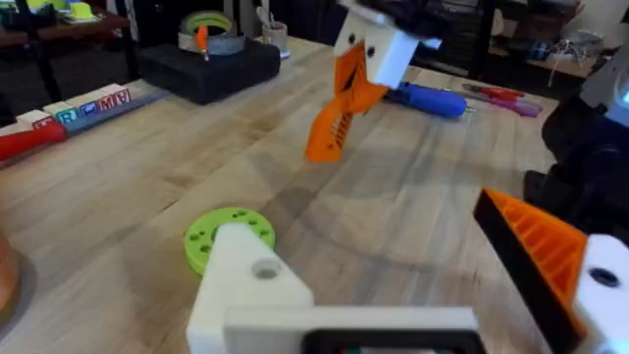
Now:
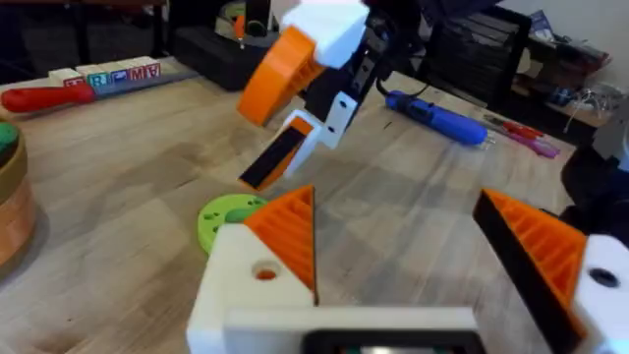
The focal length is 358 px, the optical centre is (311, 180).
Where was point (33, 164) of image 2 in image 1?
[13, 213]
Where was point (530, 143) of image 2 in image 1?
[511, 105]
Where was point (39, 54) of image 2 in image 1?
[17, 95]
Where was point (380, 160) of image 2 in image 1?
[363, 149]
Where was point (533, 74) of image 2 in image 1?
[509, 33]
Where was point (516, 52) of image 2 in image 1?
[487, 15]
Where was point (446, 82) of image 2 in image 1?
[423, 57]
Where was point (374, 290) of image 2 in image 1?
[371, 281]
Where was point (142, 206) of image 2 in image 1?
[127, 236]
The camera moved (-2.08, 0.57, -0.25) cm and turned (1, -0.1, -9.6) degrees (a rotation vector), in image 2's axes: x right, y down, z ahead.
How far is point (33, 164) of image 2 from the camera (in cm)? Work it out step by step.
Same point in image 1: (13, 213)
Lens distortion: small
Without the rotation = (13, 213) rotated by (-1, 0.1, 9.6) degrees = (12, 169)
Disparity in x = 12 - 33 = -21 px
Pixels from centre = 12 - 311 = -299 px
Depth = (focal length * move right - pixels from centre * move ahead) / disparity = (358 * (-2.08) - (-299) * (-0.25)) / (-21) = (-744.64 - 74.75) / (-21) = -819.39 / (-21) = 39.0 cm
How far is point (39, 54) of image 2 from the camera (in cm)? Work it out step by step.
Same point in image 1: (17, 95)
Lens distortion: small
Without the rotation = (17, 95) rotated by (-1, 0.1, 9.6) degrees = (37, 54)
Disparity in x = 37 - 39 = -2 px, too small to triangulate
Depth: about 219.0 cm
